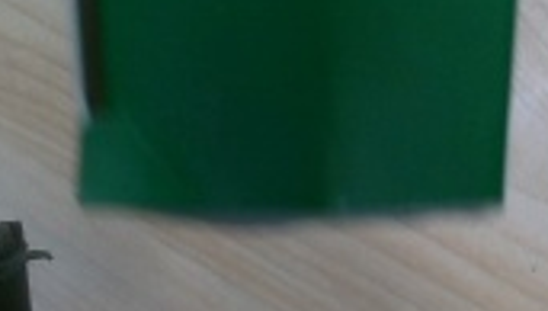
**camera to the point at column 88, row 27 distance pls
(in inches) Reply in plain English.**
The point at column 88, row 27 sits about 7.0 inches away.

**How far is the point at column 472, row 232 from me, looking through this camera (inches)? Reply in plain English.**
Maybe 7.6 inches.

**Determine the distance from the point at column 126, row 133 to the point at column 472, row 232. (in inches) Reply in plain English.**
About 3.9 inches apart.

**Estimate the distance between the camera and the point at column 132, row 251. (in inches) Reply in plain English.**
Maybe 7.3 inches.

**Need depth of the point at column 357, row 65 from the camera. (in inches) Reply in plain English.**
Looks like 7.3 inches.

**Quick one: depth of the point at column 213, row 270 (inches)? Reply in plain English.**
Roughly 7.4 inches.

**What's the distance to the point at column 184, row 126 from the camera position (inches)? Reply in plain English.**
Looks like 7.2 inches.

